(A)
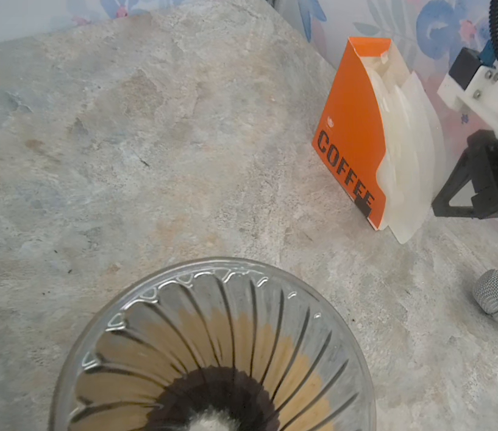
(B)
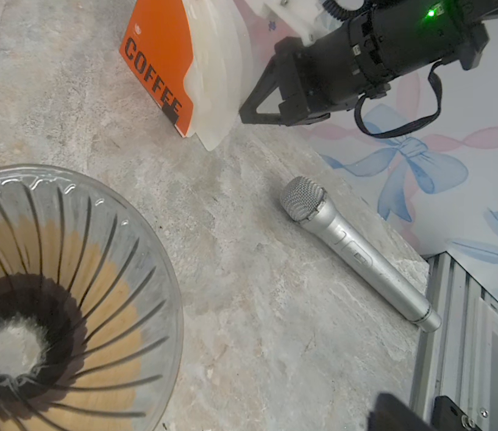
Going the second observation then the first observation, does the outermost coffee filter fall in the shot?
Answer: yes
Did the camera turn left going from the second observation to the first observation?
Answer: yes
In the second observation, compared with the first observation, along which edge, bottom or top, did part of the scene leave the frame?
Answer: top
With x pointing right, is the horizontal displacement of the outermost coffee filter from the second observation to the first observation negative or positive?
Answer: positive
